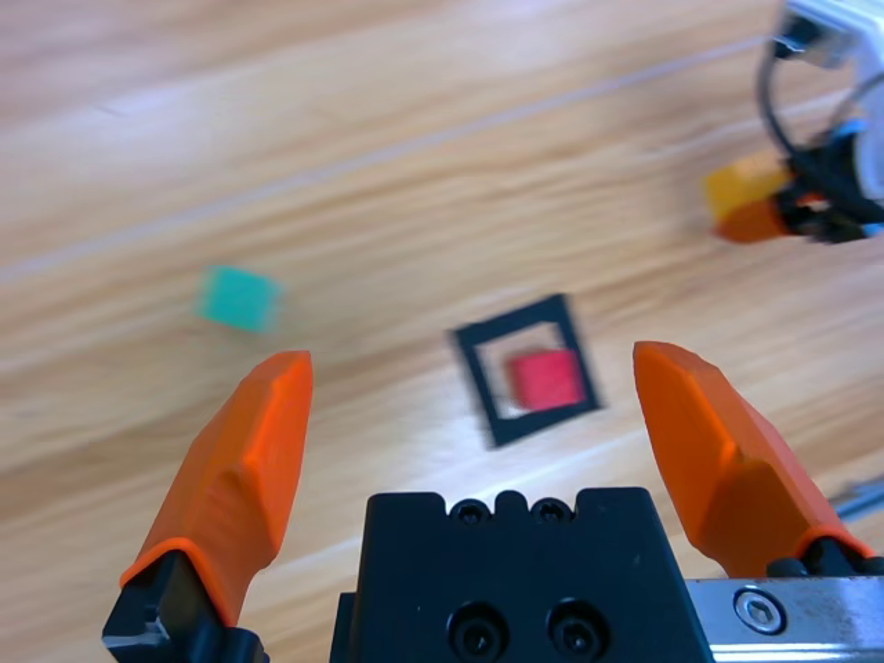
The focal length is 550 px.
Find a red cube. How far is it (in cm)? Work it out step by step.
Position in the image: (544, 379)
Edge pixels: (511, 387), (578, 373)
Size in the image = sqrt((578 - 511)^2 + (387 - 373)^2) = 68 px
Real size ≈ 5.7 cm
Distance from the camera = focal length * real size / size in the image = 550 * 5.7 / 68 = 46.1 cm
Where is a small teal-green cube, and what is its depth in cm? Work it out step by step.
Position in the image: (241, 297)
Edge pixels: (233, 327), (248, 270)
Size in the image = sqrt((248 - 233)^2 + (327 - 270)^2) = 59 px
Real size ≈ 4.1 cm
Distance from the camera = focal length * real size / size in the image = 550 * 4.1 / 59 = 38.2 cm
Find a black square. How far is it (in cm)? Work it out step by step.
Position in the image: (550, 310)
Edge pixels: (508, 312), (549, 426)
Size in the image = sqrt((549 - 508)^2 + (426 - 312)^2) = 121 px
Real size ≈ 9.8 cm
Distance from the camera = focal length * real size / size in the image = 550 * 9.8 / 121 = 44.5 cm
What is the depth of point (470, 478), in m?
0.43
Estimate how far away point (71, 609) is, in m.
0.40
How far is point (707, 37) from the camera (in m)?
0.46
